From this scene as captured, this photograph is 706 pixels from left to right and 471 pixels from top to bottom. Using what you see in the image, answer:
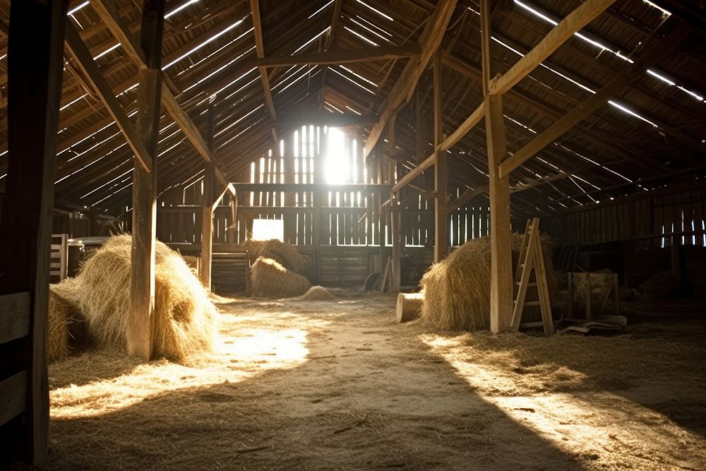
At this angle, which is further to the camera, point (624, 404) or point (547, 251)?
point (547, 251)

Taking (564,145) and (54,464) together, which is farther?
(564,145)

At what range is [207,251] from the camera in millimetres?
11031

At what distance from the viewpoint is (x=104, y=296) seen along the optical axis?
15.8 feet

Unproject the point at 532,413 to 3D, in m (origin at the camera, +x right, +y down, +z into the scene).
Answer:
(1.11, 1.10, 2.94)

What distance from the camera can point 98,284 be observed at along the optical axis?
4.88m

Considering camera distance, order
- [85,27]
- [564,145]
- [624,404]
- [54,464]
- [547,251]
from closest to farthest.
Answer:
1. [54,464]
2. [624,404]
3. [85,27]
4. [547,251]
5. [564,145]

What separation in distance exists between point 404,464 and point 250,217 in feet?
49.2

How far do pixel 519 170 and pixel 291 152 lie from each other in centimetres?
810

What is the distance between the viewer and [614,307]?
7043 mm

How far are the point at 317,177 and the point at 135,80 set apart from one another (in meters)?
9.25

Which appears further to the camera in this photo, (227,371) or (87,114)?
(87,114)

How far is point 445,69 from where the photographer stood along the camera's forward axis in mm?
10438

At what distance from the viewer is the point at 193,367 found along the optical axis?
434 centimetres

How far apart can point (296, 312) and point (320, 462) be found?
6.77 m

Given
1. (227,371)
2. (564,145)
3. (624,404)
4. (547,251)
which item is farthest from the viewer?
(564,145)

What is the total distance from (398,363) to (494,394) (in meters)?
1.25

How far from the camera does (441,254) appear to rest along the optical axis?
8.65m

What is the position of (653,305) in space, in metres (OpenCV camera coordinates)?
(5.87, 1.37, 9.31)

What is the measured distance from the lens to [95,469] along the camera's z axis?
2152 millimetres

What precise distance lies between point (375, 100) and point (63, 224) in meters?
9.26

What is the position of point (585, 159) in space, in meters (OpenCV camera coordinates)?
(5.45, -1.79, 11.16)

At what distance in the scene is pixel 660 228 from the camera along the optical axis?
1142 centimetres
